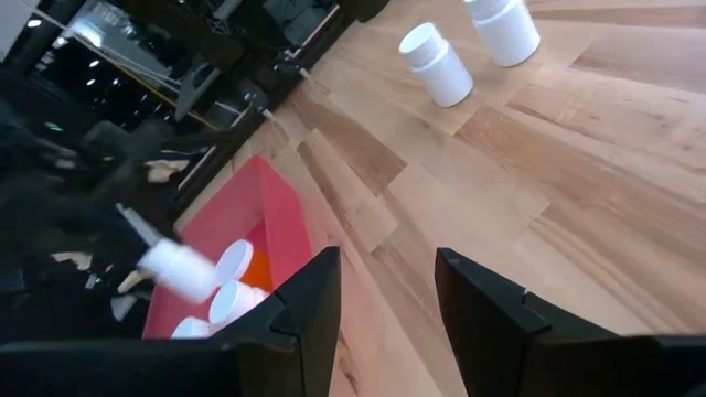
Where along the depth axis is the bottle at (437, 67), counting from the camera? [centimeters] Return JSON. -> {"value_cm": 32.0}
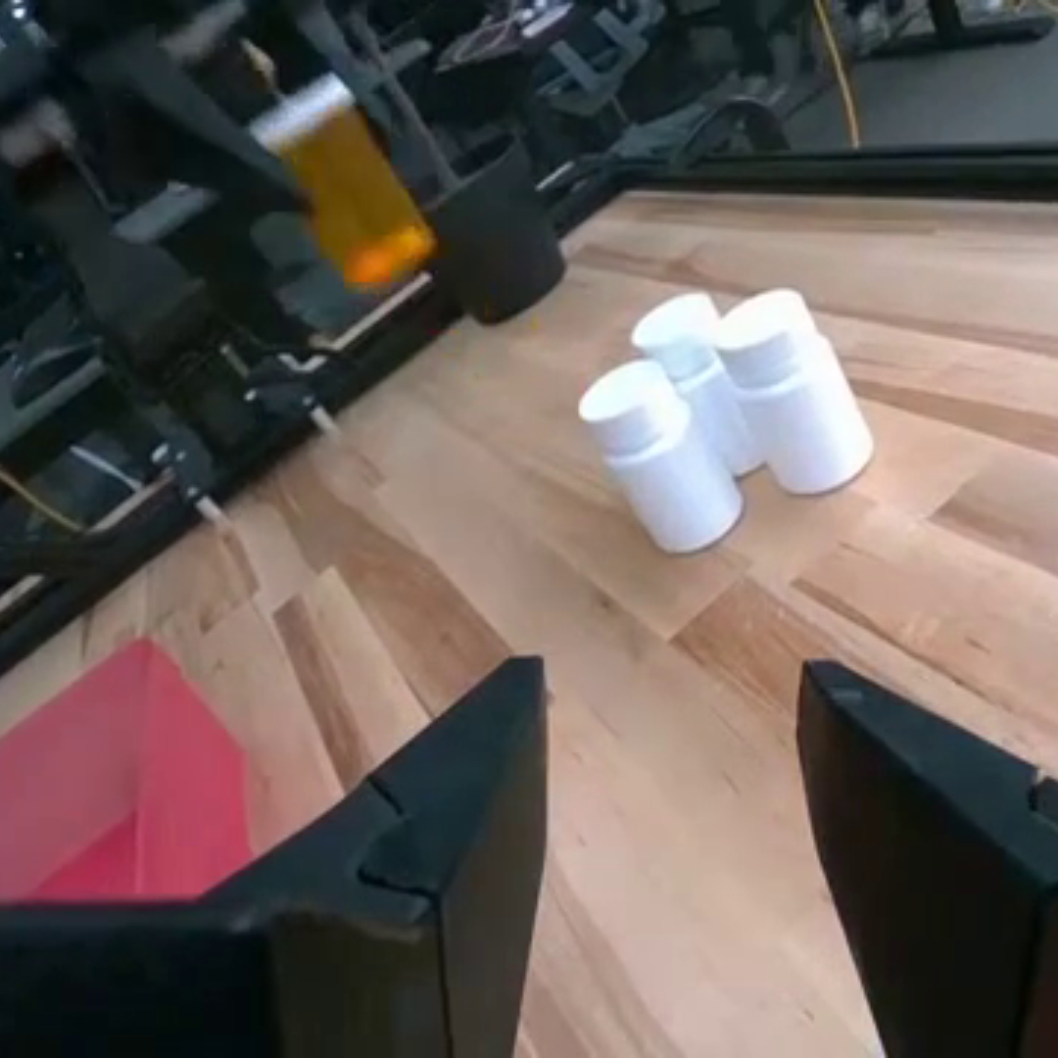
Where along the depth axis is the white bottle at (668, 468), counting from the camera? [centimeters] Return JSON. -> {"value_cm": 36.5}
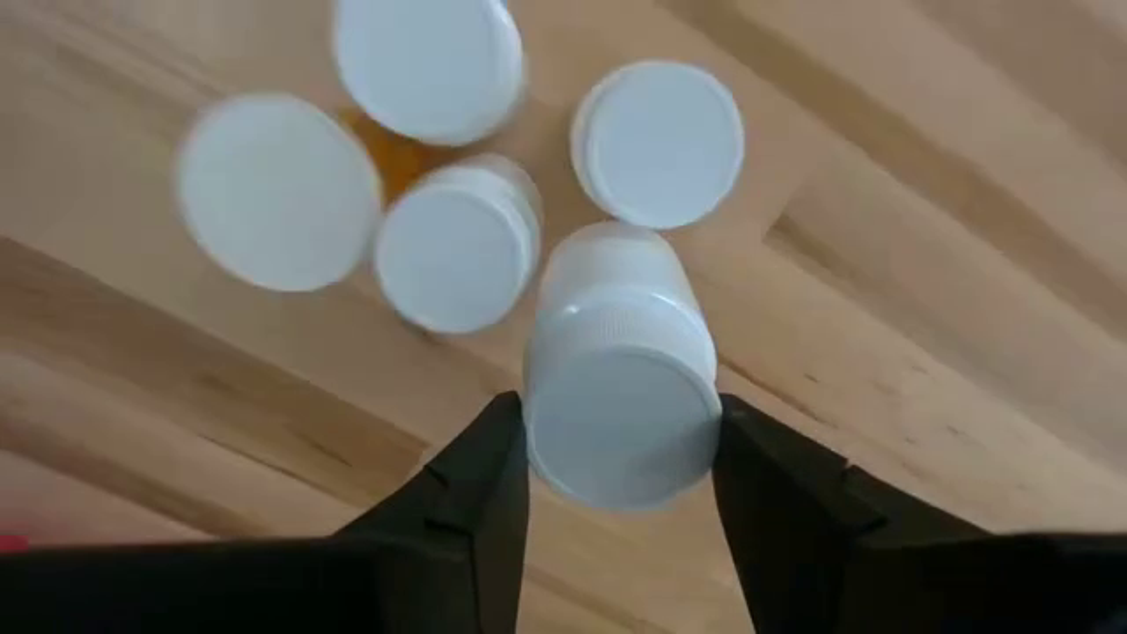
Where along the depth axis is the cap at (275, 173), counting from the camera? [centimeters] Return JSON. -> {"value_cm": 12.7}
